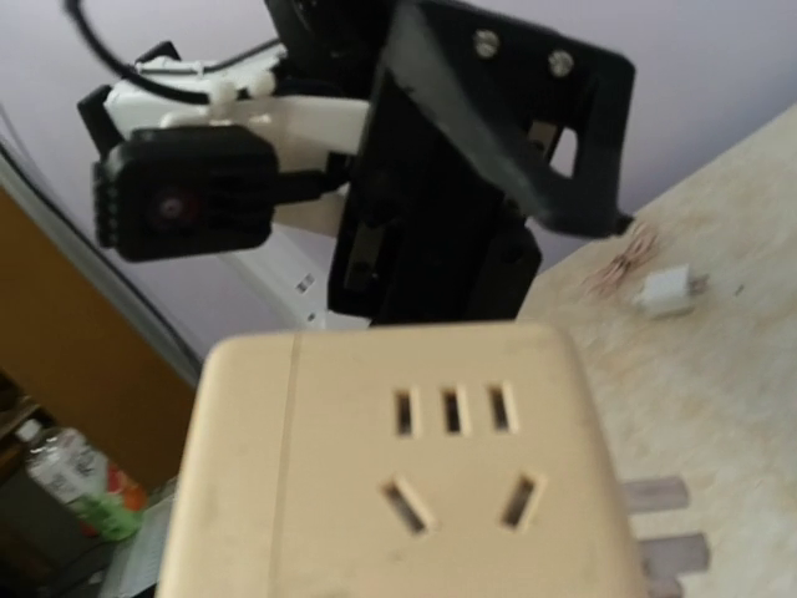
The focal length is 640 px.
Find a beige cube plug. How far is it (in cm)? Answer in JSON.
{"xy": [430, 461], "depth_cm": 7.4}
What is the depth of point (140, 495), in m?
0.957
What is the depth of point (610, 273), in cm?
65.8
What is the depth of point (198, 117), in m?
0.179
